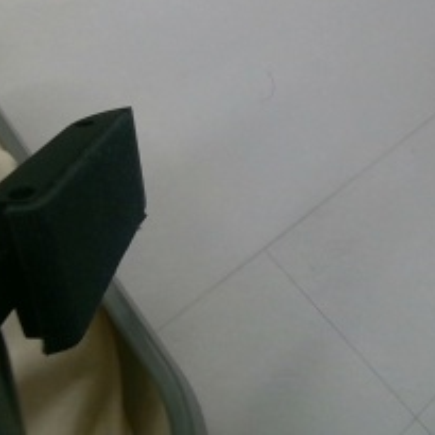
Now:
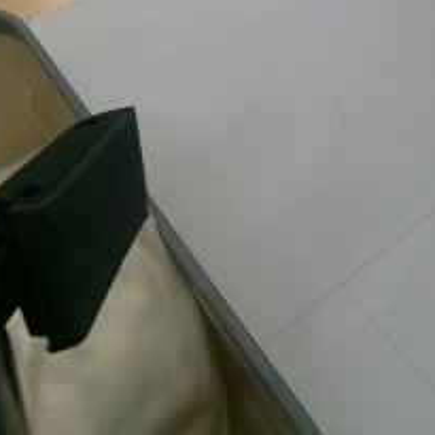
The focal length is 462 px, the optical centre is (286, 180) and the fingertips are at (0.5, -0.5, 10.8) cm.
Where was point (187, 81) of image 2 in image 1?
[111, 51]
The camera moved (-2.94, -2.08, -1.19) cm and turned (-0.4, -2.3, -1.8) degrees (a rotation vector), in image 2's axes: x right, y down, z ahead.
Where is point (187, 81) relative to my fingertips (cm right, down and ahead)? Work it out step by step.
Match in image 1: (111, 51)
Lens distortion: small
Corrected for the turn = (111, 51) rotated by (0.4, 2.3, 1.8) degrees = (136, 44)
Parallax in x = 136 − 187 = -51 px
Pixels from centre = 136 − 286 = -150 px
Depth = (focal length × move right − pixels from centre × move ahead) / parallax = (462 × (-2.94) − (-150) × (-1.19)) / (-51) = (-1358.28 − 178.5) / (-51) = -1536.78 / (-51) = 30.1 cm
Right of the camera = (x − centre x) × depth / focal length = (187 − 286) × 30.1 / 462 = -6.5 cm
Down from the camera = (y − centre y) × depth / focal length = (81 − 180) × 30.1 / 462 = -6.5 cm
Offset = (right, down, depth) − fingertips = (-6.5, -6.5, 30.1) − (0.5, -0.5, 10.8) = (-7.0, -6.0, 19.3) cm
Would closing now pinch that exact spot? no
